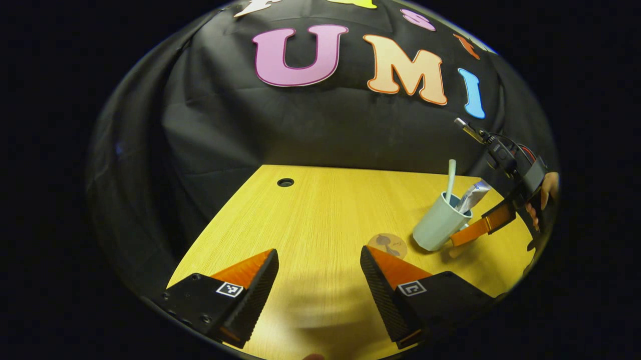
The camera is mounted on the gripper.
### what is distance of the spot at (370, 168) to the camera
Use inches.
23.6 inches

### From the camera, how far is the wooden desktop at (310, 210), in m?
0.382 meters

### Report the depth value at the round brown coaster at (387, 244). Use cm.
28.9 centimeters

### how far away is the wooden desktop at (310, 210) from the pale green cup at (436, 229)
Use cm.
28.5 centimeters

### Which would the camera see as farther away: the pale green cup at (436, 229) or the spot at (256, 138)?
the spot at (256, 138)

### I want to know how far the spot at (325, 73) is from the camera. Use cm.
38.8 centimeters

